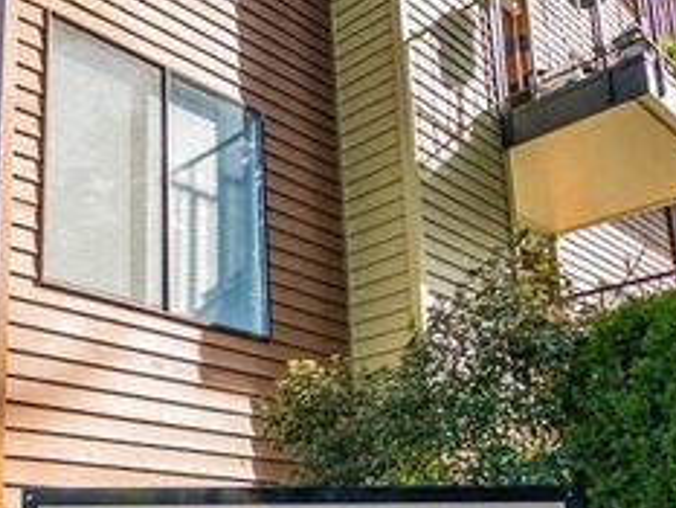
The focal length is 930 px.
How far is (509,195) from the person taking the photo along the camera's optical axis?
7244 millimetres

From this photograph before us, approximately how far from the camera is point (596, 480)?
11.2ft

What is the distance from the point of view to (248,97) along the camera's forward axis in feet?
20.3

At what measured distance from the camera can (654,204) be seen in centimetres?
814

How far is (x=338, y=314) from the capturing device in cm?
627

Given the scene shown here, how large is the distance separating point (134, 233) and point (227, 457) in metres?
1.37

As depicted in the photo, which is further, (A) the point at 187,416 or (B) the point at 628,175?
(B) the point at 628,175

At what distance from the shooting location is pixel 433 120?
6.69 m

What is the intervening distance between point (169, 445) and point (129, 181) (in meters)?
1.50

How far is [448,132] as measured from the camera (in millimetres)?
6815

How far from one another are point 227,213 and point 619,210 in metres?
3.88

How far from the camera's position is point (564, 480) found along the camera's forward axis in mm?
3496

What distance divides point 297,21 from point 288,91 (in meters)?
0.63

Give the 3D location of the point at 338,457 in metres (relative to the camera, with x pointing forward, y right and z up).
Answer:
(4.35, -0.01, -0.95)

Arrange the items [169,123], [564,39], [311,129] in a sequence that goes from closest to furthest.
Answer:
[169,123], [311,129], [564,39]

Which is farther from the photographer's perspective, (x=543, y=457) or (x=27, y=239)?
(x=27, y=239)

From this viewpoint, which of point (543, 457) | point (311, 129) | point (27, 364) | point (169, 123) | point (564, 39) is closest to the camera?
point (543, 457)

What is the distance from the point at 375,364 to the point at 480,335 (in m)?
2.05

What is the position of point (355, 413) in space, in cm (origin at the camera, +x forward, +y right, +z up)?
(438, 6, -75)

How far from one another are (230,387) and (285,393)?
28.4 inches

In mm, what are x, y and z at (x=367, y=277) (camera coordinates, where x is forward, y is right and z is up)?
(6350, 162, -167)

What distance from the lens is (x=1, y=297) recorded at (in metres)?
4.28

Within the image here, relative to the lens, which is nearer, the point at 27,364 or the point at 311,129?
the point at 27,364
